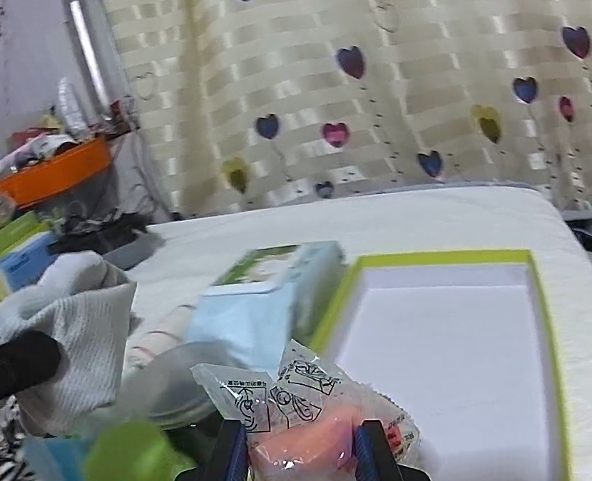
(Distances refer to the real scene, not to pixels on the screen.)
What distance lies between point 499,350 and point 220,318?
19.5cm

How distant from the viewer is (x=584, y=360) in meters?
0.240

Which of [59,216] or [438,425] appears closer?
[438,425]

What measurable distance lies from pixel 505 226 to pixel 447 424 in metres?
0.293

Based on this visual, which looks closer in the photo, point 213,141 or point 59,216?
point 213,141

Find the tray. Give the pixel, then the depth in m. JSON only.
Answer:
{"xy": [550, 388], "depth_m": 0.209}

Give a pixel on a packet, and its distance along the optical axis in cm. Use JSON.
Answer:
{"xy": [300, 423], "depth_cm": 12.9}

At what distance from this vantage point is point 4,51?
0.906 m

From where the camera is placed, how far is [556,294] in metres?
0.315

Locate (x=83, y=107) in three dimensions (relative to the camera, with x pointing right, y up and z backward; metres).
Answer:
(-0.512, 0.346, -0.961)

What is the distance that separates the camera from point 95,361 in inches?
6.02

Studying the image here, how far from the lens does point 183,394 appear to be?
0.751ft

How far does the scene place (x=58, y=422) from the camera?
0.139m

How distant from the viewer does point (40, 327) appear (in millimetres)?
142

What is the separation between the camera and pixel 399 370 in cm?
28.2

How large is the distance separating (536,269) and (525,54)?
1.702 ft

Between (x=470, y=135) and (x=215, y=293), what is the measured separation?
2.013 feet

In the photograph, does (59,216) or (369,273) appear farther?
(59,216)

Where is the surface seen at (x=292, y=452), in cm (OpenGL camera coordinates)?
(-0.1, -6.3, -12.1)
